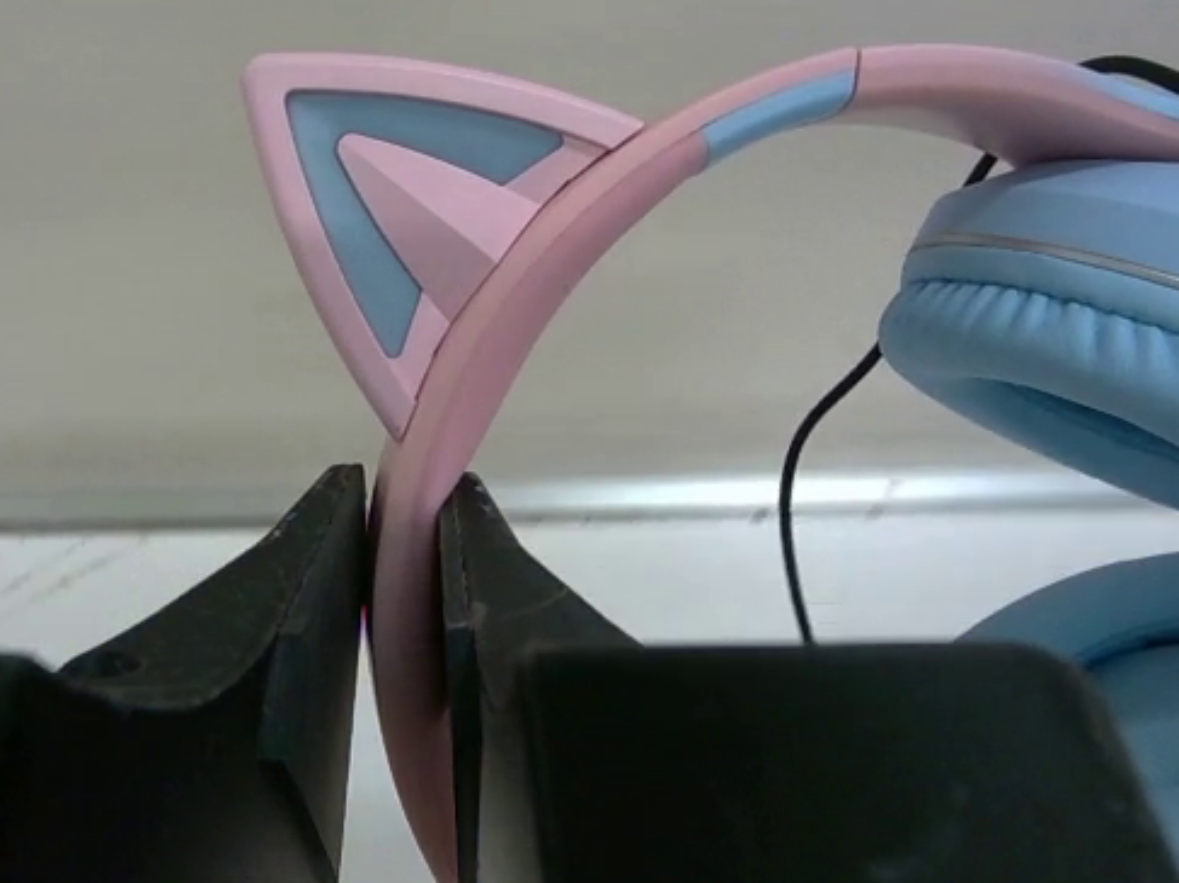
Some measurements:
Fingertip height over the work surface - 14.2 inches
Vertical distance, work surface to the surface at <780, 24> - 11.5 inches
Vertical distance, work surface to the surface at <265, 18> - 12.0 inches
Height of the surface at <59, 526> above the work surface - 0.0 inches
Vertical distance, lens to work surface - 19.2 inches
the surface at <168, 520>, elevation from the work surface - 0.0 inches
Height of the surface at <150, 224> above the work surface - 8.2 inches
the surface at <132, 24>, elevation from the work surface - 12.1 inches
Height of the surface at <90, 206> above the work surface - 8.7 inches
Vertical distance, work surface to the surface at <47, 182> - 9.3 inches
